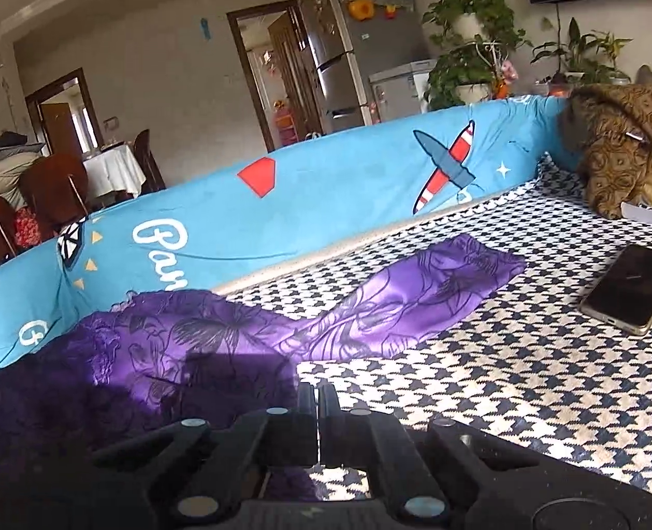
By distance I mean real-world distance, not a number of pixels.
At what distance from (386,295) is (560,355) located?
0.179 m

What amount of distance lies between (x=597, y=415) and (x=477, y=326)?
15.5 centimetres

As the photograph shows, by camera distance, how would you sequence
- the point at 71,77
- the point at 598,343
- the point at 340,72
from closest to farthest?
1. the point at 598,343
2. the point at 340,72
3. the point at 71,77

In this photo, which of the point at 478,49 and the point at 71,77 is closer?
the point at 478,49

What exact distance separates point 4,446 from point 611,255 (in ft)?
2.262

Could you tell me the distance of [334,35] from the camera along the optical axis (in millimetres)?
2162

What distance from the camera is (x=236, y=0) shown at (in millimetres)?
3574

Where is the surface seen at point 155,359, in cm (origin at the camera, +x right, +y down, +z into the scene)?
(-17.7, 9.6, 36.6)

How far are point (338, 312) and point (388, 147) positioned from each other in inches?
13.81

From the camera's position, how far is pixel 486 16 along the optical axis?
1.401m

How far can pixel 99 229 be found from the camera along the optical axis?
0.541 meters

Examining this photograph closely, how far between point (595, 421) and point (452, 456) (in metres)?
0.226

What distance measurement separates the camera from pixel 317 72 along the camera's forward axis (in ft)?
8.884

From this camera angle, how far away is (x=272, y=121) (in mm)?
4412

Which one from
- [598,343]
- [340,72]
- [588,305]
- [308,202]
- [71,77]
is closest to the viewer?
[598,343]

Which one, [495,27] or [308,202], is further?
[495,27]

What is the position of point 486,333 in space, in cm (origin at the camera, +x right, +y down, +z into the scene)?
(15.1, 6.1, 33.7)

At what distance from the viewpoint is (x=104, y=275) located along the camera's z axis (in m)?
0.539

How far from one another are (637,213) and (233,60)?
4.318 m

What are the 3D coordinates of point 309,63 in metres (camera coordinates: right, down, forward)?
(-0.116, -1.666, 2.877)

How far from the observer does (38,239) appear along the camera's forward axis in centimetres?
149.2

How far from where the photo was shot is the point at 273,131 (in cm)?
435.4
